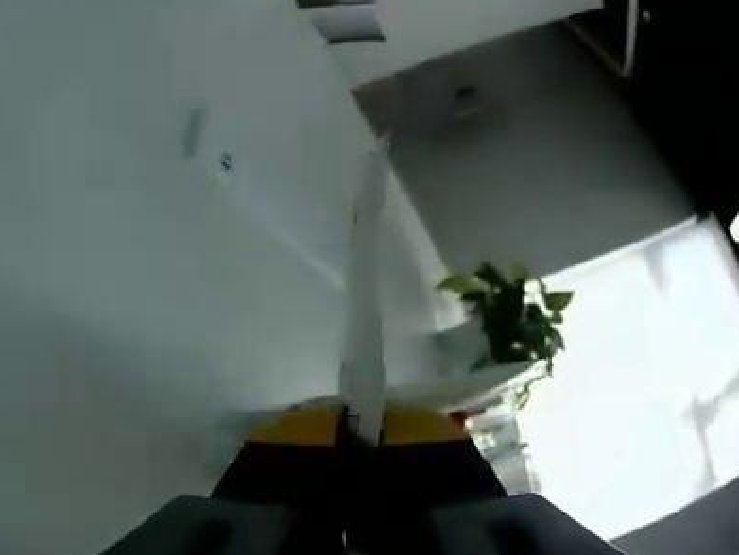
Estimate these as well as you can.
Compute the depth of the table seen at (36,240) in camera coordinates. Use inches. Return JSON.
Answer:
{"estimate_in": 5.2}
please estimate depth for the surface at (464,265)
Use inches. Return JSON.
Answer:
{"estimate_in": 103.7}
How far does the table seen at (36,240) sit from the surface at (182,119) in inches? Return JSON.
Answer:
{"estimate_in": 6.4}
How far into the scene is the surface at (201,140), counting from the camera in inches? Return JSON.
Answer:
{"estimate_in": 10.9}
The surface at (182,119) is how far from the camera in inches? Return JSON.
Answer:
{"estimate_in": 10.1}
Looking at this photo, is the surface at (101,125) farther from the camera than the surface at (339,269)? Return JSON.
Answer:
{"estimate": false}
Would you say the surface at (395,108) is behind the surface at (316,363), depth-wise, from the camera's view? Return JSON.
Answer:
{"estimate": true}
